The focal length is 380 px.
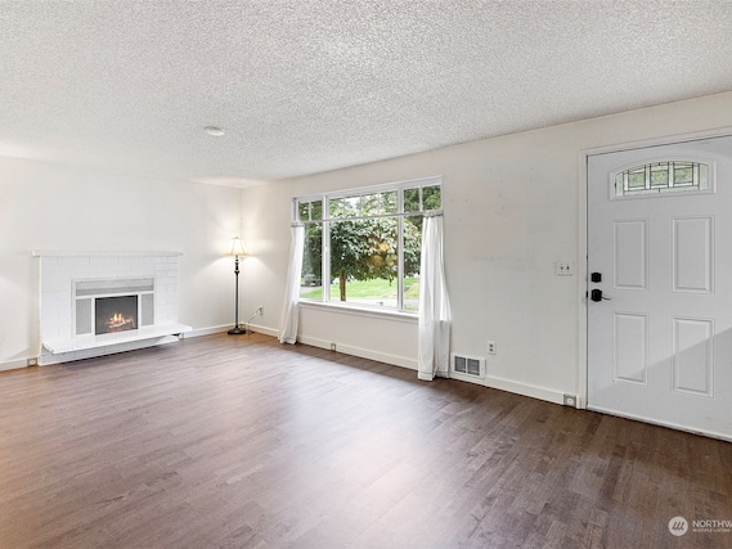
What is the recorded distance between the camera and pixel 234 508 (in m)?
1.98

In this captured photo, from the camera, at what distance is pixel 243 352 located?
5.07m

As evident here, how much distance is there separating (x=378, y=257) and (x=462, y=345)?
1.55 meters

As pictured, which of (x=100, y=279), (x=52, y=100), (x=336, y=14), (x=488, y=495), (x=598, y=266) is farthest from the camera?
(x=100, y=279)

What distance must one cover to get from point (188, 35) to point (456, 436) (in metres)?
3.03

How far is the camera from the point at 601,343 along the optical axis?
3.27 meters

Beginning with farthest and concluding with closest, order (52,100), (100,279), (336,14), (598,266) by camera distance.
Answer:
(100,279) > (598,266) > (52,100) > (336,14)

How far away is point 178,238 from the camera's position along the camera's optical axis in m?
5.76

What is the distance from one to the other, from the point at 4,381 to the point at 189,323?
2.36 metres

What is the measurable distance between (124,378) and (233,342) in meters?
1.77

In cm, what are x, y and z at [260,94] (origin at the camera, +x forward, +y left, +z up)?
(270, 76, 129)

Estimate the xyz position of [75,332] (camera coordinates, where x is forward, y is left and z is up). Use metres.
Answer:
(4.73, 3.74, -0.74)

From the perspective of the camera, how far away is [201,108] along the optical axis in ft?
9.60

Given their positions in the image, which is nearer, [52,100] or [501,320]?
[52,100]

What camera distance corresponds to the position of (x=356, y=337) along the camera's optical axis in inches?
197

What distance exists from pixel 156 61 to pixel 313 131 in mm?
1538

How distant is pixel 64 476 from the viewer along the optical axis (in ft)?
7.26

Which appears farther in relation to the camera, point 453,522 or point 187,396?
point 187,396

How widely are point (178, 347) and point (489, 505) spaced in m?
4.66

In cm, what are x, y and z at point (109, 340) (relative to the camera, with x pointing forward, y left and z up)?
(477, 330, -84)

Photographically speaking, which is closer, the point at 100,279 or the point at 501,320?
the point at 501,320

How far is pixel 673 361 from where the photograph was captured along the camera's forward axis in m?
2.98

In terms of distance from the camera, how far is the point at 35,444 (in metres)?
2.57
